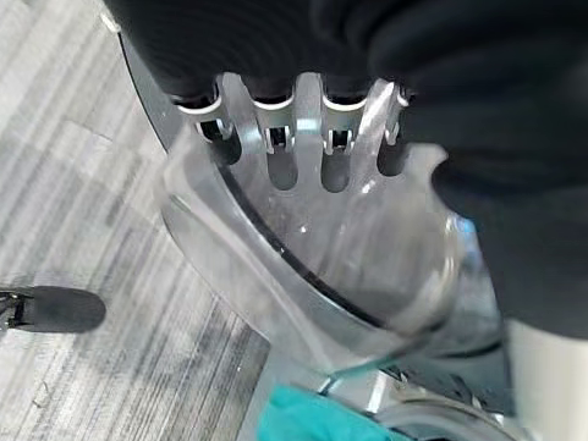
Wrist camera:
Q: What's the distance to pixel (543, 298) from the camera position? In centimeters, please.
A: I'd estimate 6.7 centimeters.
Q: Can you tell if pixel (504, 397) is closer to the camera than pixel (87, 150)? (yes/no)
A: Yes
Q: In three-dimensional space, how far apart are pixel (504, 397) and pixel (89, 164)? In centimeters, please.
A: Straight line: 60.3 centimeters.
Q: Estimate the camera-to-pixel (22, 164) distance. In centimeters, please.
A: Roughly 56.0 centimeters from the viewpoint.
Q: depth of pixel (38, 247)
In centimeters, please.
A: Looks like 56.2 centimeters.
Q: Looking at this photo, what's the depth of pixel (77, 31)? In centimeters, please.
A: I'd estimate 59.7 centimeters.
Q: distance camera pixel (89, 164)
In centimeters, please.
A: Looks like 59.5 centimeters.
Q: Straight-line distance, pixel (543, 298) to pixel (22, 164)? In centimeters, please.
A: Around 65.4 centimeters, point to point.
